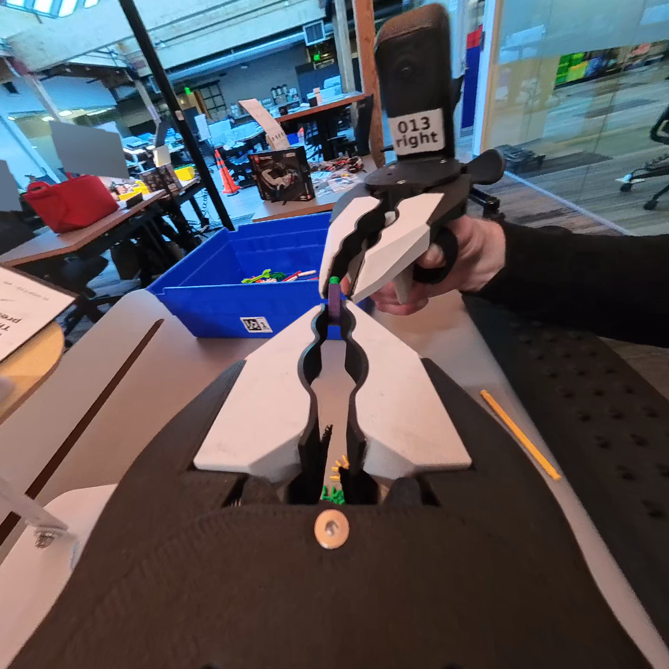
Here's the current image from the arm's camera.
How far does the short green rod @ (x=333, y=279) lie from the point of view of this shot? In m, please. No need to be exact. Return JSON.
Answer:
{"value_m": 0.15}
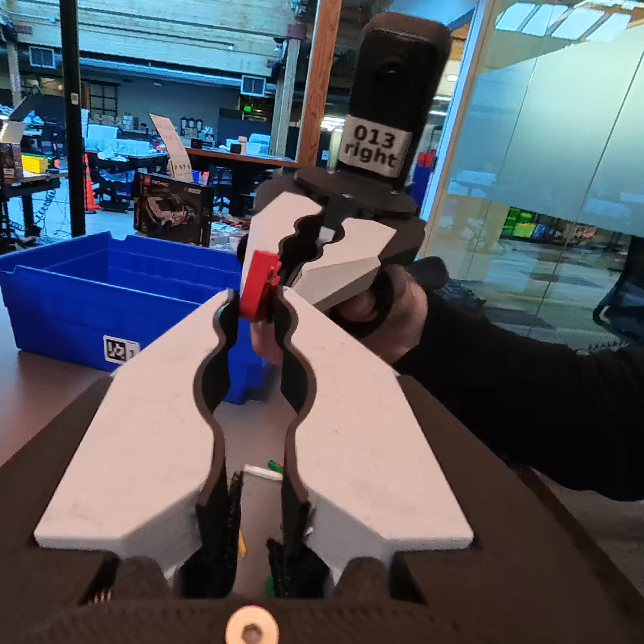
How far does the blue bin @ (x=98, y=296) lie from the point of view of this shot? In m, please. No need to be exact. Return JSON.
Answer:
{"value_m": 0.38}
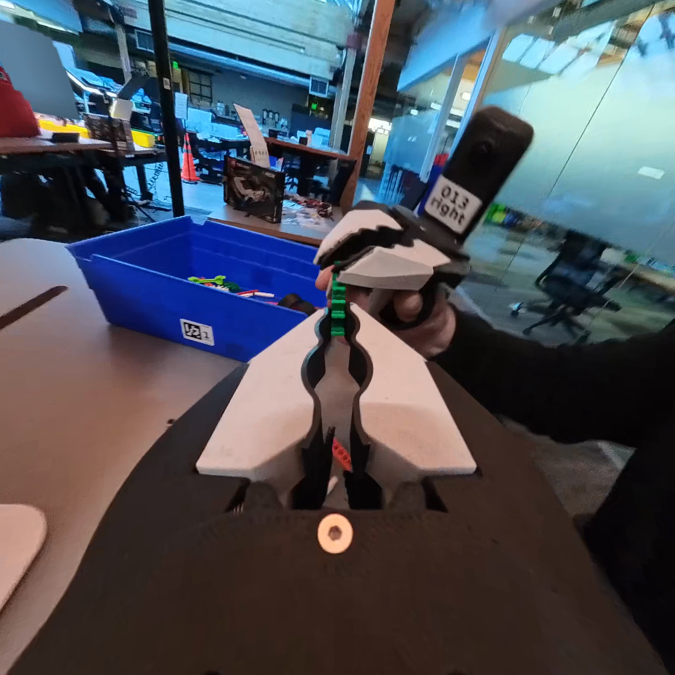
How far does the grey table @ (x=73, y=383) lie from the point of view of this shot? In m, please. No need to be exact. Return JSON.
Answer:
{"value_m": 0.29}
